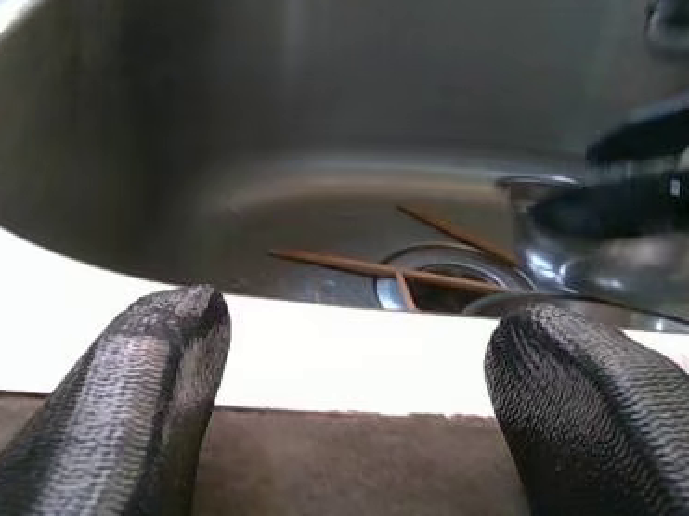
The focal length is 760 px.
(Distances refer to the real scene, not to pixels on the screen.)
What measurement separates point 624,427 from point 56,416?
0.05 meters

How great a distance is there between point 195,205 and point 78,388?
418 millimetres

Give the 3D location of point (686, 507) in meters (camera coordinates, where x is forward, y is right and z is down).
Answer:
(0.062, 0.028, 0.020)

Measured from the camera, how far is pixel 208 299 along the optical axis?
0.10 metres

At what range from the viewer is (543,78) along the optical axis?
0.56m

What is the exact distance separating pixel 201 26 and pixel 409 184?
0.663 feet

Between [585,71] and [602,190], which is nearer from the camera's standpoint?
[602,190]

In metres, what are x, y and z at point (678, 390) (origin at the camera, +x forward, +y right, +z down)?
(0.074, 0.032, 0.013)

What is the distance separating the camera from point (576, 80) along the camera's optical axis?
55.1 centimetres

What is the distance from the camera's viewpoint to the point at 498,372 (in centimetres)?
10.4

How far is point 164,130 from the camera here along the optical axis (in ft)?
1.46

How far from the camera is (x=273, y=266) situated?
1.612 ft

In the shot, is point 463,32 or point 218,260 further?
point 463,32

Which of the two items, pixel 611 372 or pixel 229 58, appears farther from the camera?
pixel 229 58

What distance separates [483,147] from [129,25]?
0.30 m

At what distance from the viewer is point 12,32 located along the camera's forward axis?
249mm

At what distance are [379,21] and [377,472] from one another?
1.564ft

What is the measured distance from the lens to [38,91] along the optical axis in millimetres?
270

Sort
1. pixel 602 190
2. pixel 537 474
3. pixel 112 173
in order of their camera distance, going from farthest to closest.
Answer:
1. pixel 112 173
2. pixel 602 190
3. pixel 537 474

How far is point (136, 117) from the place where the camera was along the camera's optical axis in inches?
15.88

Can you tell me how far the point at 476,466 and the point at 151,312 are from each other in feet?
0.15

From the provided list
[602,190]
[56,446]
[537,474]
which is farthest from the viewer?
[602,190]

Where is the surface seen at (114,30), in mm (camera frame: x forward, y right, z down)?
(365, -114, -112)
